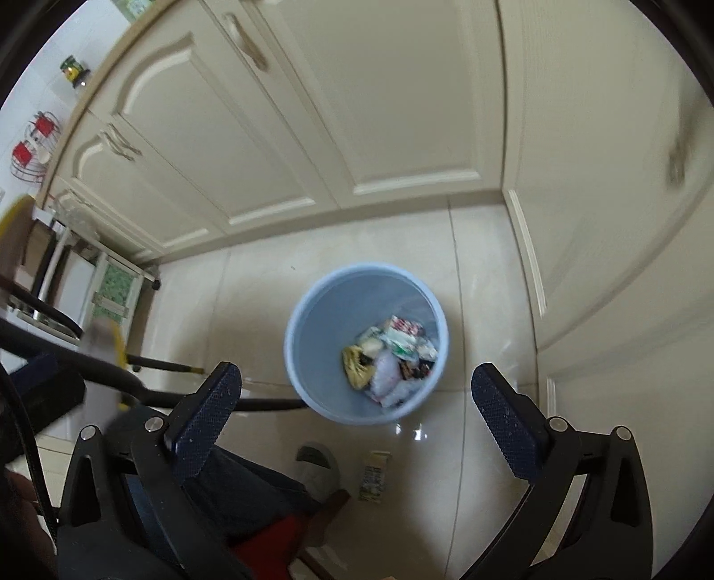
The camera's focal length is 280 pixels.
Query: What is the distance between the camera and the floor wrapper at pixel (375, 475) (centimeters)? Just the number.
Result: 51.2
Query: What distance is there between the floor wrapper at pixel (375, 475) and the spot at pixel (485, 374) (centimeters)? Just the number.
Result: 57.9
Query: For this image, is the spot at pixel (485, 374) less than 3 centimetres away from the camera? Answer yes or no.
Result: no
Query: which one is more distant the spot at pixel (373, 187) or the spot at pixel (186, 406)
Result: spot at pixel (373, 187)
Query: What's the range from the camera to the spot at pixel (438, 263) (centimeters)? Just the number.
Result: 65.4
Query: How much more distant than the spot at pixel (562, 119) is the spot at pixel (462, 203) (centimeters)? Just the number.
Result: 43.7
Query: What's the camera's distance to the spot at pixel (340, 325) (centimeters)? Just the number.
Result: 52.7
